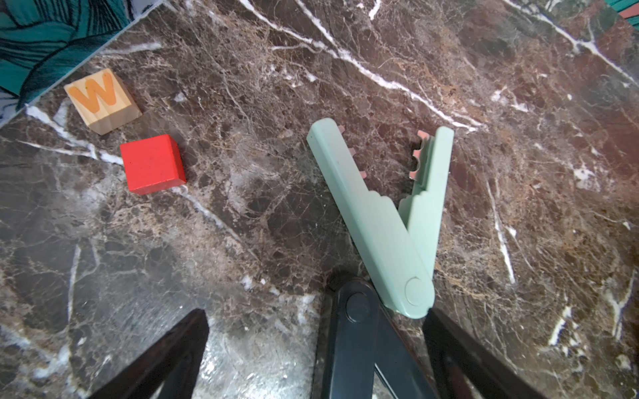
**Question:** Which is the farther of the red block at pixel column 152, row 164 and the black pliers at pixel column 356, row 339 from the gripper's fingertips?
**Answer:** red block

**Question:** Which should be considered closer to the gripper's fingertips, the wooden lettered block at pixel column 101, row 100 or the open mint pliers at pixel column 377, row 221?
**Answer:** open mint pliers

